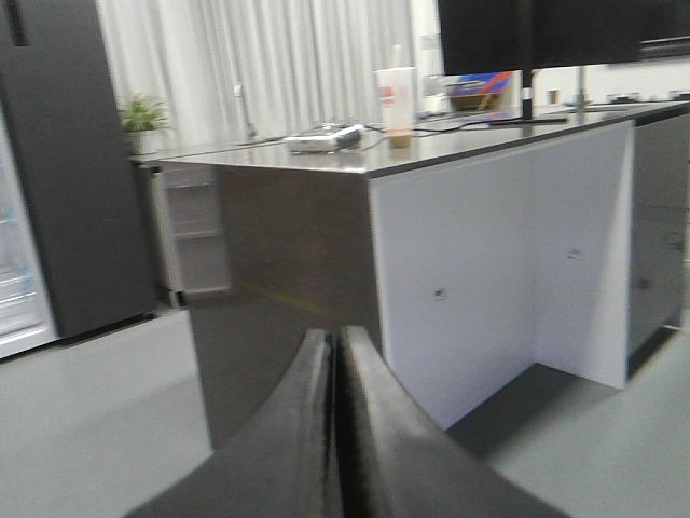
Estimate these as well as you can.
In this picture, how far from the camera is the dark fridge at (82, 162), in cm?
246.6 cm.
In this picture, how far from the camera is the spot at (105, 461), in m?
1.640 m.
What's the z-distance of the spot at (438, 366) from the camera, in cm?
155.9 cm.
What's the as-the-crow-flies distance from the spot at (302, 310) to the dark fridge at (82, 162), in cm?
181.8 cm.
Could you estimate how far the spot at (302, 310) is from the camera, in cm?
109.1 cm.
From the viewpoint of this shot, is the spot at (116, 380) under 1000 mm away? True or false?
False.
